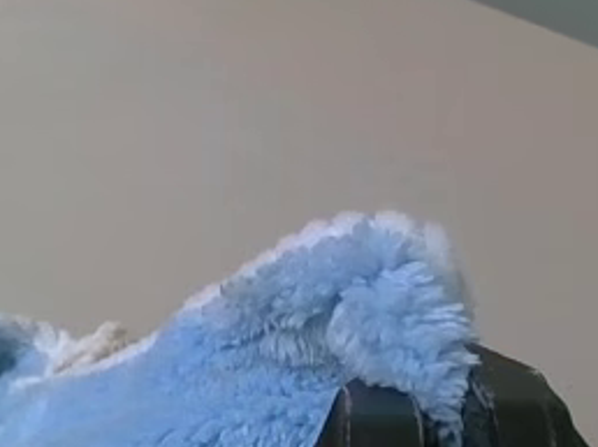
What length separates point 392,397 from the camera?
8.1 cm

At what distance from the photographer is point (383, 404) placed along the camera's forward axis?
0.080 m

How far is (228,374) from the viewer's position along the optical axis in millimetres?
108

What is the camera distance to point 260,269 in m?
0.107

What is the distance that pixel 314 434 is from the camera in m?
0.099

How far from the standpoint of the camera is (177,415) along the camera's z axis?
109mm

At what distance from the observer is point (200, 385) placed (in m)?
0.110

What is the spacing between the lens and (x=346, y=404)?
3.13 inches
